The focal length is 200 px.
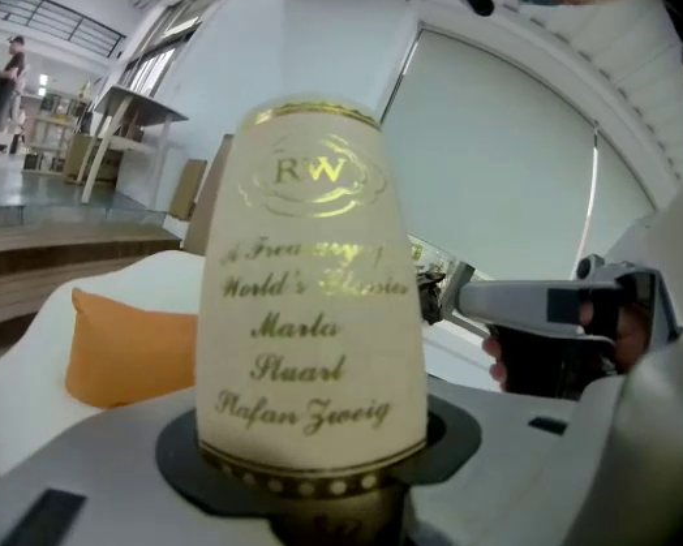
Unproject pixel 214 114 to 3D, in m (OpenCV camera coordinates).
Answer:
(-0.989, -1.311, 1.147)

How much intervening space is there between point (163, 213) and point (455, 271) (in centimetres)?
224.8

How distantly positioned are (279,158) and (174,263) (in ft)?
1.890

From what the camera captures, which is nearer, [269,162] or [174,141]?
[269,162]

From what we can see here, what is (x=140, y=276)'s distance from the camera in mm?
352

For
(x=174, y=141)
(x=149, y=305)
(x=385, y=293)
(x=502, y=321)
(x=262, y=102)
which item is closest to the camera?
(x=385, y=293)

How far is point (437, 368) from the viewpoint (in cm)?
91.7

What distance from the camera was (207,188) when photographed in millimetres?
1187

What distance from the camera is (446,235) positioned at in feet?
4.001

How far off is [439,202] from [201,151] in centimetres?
181.2

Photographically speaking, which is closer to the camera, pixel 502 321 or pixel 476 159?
pixel 502 321

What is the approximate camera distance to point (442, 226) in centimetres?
121.6

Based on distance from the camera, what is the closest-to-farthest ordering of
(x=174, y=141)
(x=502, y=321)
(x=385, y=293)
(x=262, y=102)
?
(x=385, y=293) → (x=502, y=321) → (x=262, y=102) → (x=174, y=141)

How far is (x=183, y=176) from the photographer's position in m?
1.191

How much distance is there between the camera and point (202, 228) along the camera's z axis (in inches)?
47.17

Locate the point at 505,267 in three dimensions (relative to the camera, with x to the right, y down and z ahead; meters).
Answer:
(1.134, -0.043, 1.172)

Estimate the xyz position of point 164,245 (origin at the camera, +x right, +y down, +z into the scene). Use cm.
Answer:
(-115.5, -19.3, 99.9)

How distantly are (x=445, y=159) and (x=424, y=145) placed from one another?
0.168 meters

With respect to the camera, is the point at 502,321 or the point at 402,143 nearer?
the point at 502,321

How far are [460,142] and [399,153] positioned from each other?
0.443 metres

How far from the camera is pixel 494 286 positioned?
108 millimetres

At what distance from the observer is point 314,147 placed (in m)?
0.057

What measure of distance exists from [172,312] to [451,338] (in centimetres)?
131.8
